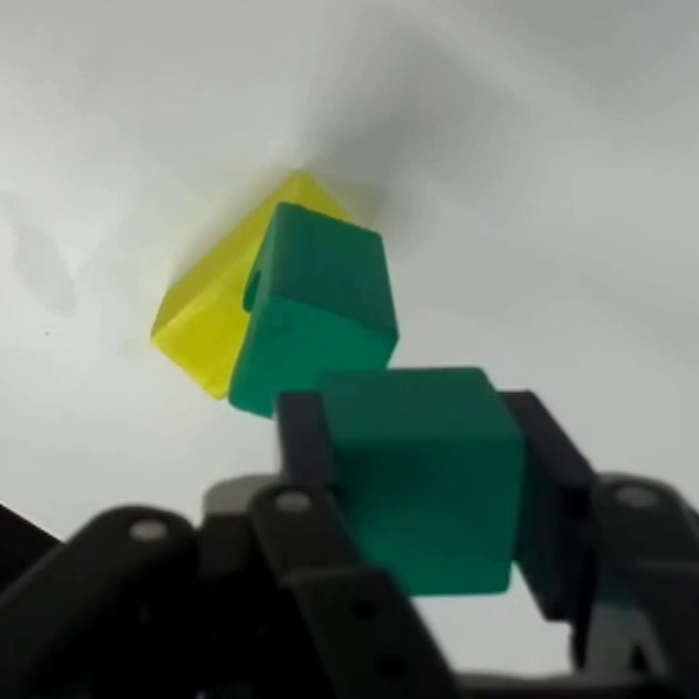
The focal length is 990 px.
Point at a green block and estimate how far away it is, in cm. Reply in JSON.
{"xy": [425, 435], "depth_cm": 14.9}
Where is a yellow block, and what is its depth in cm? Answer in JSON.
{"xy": [204, 320], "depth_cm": 27.4}
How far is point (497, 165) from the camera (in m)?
0.28
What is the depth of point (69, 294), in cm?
30.7
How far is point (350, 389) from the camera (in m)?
0.17
